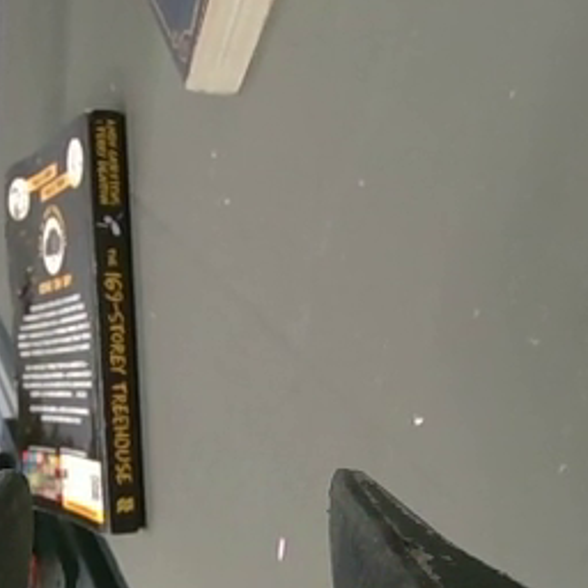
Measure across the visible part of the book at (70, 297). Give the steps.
Physical span ≈ 19.5 cm
Endpoints: (62, 131), (83, 523)
Apparent span = sqrt((83 - 62)^2 + (523 - 131)^2) = 393 px
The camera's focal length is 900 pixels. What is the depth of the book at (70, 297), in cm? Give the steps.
Depth = focal length * physical span / apparent span = 900 * 19.5 / 393 = 44.7 cm
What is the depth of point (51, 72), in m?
0.544
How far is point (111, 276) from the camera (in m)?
0.417
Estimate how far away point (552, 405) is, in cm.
18.1
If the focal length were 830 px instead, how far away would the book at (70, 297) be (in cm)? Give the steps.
Depth = focal length * physical span / apparent span = 830 * 19.5 / 393 = 41.2 cm
